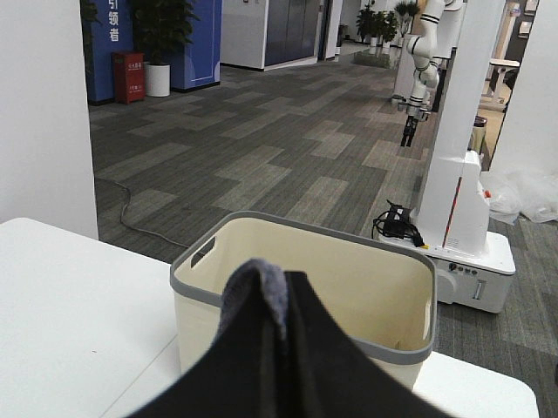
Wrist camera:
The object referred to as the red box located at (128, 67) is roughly five hundred sixty-eight millimetres long.
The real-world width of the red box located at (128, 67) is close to three hundred sixty-one millimetres.
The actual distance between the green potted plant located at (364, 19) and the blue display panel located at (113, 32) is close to four thousand two hundred fifty-two millimetres.
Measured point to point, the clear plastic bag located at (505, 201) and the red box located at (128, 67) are four thousand two hundred four millimetres apart.
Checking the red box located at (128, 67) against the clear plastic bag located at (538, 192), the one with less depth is the clear plastic bag.
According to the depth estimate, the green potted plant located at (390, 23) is seven thousand two hundred forty-three millimetres from the camera.
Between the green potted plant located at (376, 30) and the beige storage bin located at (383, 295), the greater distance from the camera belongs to the green potted plant.
